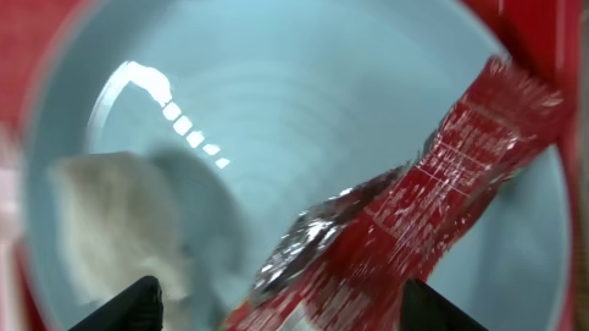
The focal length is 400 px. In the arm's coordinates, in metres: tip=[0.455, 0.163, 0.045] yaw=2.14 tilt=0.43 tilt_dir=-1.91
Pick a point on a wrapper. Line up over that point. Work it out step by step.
Wrapper: pixel (312, 323)
Where the gripper would land: (303, 258)
Gap right in the picture ≈ 0.003 m
Gap up in the picture ≈ -0.021 m
Picture right, in the arm's axes = (cos(yaw), sin(yaw)) = (cos(2.14), sin(2.14)) = (-0.539, 0.842)
Picture up, in the arm's axes = (-sin(yaw), cos(yaw)) = (-0.842, -0.539)
Move = gap right * picture right + gap up * picture up = 0.003 * (-0.539, 0.842) + (-0.021) * (-0.842, -0.539) = (0.016, 0.014) m
Target = tip + move = (0.455, 0.163) + (0.016, 0.014) = (0.471, 0.177) m
Length of the move = sqrt(0.016^2 + 0.014^2) = 0.021 m
Lined up already (within 0.02 m)? 0.021 >= 0.02, so no
